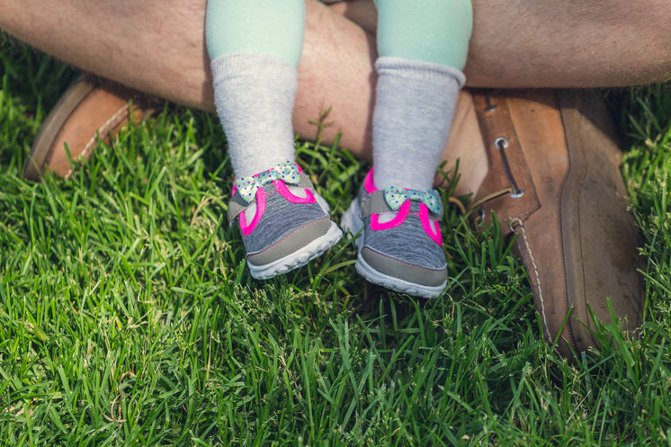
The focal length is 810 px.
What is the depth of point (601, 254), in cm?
55.4
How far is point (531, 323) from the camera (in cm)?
55.6
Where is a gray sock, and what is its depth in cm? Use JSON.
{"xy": [412, 120], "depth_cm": 57.6}
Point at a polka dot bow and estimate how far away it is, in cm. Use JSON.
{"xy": [266, 178], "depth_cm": 55.5}
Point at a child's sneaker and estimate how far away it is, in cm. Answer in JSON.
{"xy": [398, 238], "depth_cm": 55.5}
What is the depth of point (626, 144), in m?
0.67
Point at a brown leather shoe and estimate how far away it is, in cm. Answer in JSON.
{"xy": [563, 209], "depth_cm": 56.9}
